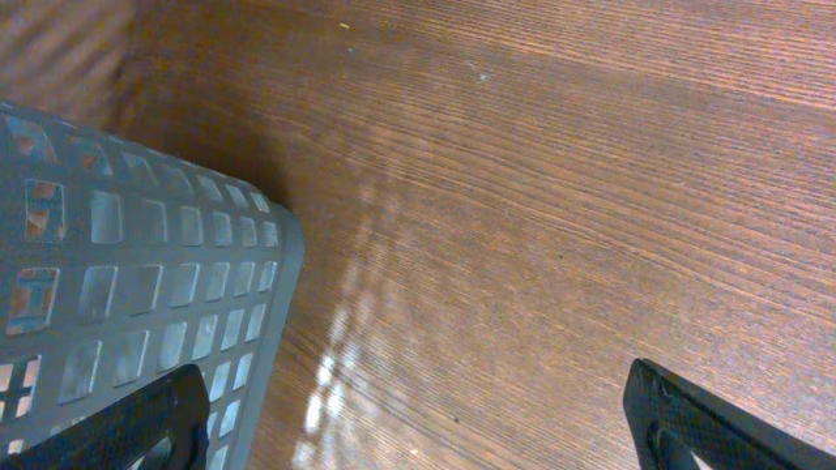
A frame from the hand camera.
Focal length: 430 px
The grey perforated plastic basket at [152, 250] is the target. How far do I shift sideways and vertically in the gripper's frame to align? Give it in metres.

0.127 metres to the left, 0.022 metres down

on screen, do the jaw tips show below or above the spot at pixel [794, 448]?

above

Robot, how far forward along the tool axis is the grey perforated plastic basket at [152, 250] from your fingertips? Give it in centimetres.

10.6 centimetres

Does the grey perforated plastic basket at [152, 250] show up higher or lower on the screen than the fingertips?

higher

